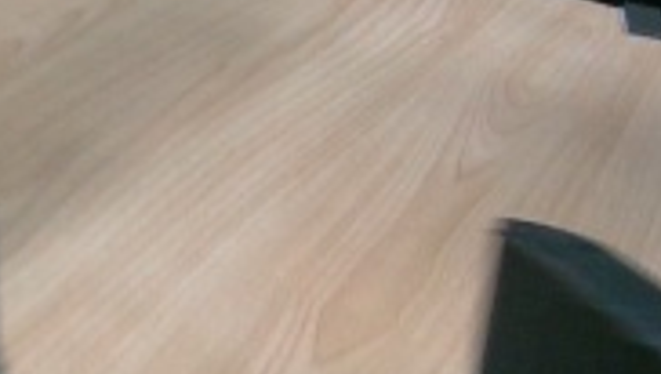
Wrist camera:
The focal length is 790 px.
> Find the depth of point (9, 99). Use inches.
approximately 13.3 inches
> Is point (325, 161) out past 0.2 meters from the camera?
yes
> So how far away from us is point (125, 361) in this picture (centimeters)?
approximately 22.9 centimeters
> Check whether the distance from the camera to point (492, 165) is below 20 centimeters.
no
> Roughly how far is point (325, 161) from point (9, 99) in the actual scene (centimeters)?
approximately 14.3 centimeters
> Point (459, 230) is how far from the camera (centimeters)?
approximately 31.4 centimeters
